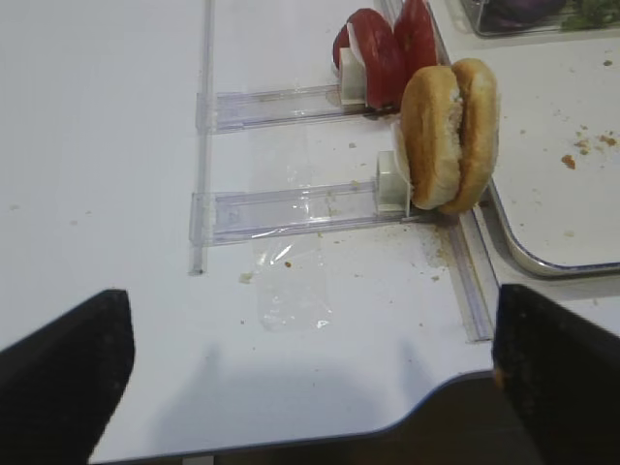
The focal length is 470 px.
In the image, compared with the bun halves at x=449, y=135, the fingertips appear lower.
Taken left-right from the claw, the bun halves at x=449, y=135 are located 7 cm right.
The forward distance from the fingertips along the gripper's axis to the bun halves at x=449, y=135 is 15 cm.
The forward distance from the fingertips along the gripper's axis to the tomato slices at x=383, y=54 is 25 cm.
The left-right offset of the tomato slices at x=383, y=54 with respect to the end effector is 5 cm right.
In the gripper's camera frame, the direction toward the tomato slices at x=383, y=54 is up.
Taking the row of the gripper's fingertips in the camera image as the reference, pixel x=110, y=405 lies below it.
